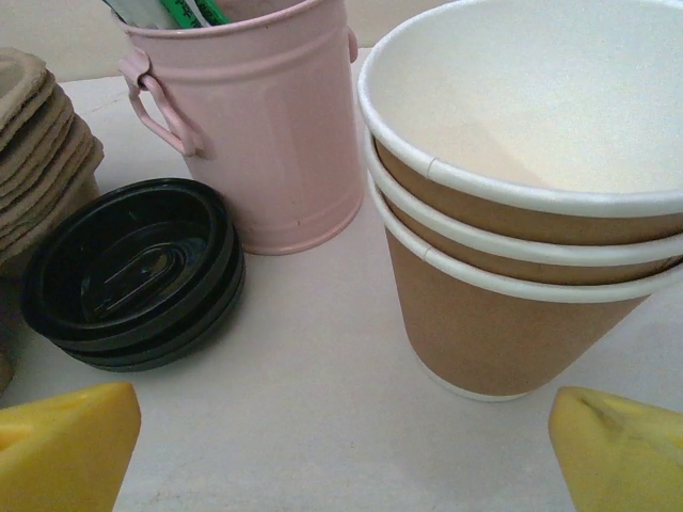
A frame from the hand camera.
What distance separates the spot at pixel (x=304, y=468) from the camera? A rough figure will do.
Somewhere near 0.15 m.
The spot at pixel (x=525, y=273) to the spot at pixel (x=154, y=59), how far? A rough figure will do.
They're about 0.14 m apart.
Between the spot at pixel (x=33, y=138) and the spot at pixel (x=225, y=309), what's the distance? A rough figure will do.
I get 0.11 m.
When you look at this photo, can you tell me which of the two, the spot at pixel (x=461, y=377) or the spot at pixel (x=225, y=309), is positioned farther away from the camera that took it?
The spot at pixel (x=225, y=309), by depth.
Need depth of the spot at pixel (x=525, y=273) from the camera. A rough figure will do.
About 0.09 m.
